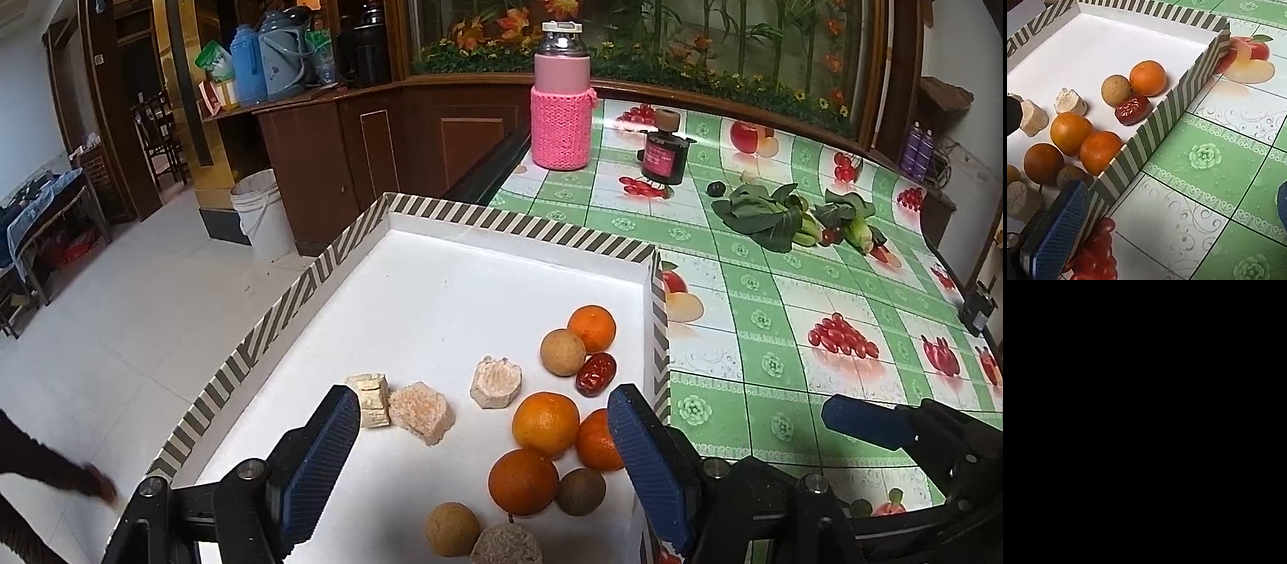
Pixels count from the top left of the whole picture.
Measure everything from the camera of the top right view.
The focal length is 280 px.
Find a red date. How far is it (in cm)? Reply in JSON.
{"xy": [1132, 109], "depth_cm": 21.4}
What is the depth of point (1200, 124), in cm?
21.4
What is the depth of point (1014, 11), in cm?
287.9
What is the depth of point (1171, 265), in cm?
14.4
